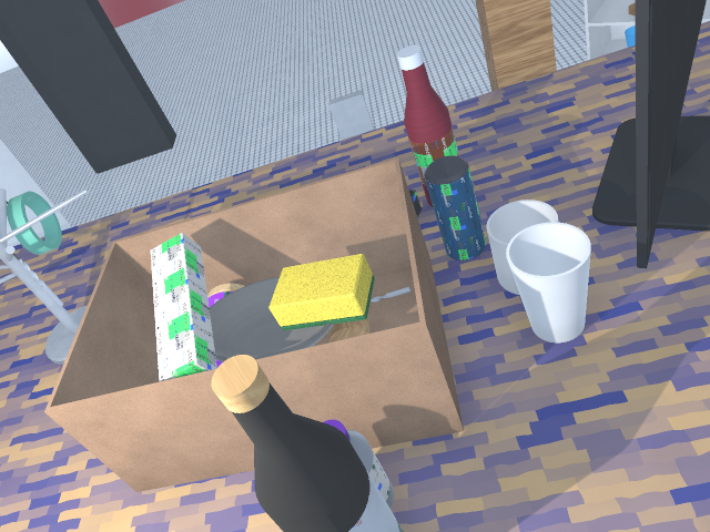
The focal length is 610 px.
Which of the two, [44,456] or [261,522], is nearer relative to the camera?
[261,522]

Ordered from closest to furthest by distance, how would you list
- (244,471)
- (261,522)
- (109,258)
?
(261,522), (244,471), (109,258)

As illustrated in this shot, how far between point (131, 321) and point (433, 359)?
0.413m

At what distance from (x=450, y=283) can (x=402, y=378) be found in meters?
0.242

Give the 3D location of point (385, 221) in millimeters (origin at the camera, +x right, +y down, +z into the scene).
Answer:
(38, -56, 759)

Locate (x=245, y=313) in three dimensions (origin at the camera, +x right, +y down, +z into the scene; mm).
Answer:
(-136, 58, 745)

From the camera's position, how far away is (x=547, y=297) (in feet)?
1.981

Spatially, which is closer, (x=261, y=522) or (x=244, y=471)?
(x=261, y=522)

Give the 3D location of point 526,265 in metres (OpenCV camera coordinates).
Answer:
(0.182, -0.001, 0.656)

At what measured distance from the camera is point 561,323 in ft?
2.080

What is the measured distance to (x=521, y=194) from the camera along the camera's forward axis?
85.2 centimetres

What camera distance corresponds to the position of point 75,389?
62.3cm

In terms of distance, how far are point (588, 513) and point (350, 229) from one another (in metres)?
0.406

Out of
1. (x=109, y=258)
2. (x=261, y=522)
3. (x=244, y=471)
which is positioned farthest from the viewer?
(x=109, y=258)

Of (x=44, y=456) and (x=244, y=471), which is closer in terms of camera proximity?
(x=244, y=471)

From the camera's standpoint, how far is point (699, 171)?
0.767 m

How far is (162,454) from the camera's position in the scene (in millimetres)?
636

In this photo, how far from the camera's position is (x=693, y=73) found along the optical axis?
927 millimetres

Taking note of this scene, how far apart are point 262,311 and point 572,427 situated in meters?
0.373

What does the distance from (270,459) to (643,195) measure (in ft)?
1.181

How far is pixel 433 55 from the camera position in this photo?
2.704 m

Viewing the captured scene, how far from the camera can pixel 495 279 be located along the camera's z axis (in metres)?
0.754

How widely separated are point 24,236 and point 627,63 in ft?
3.183
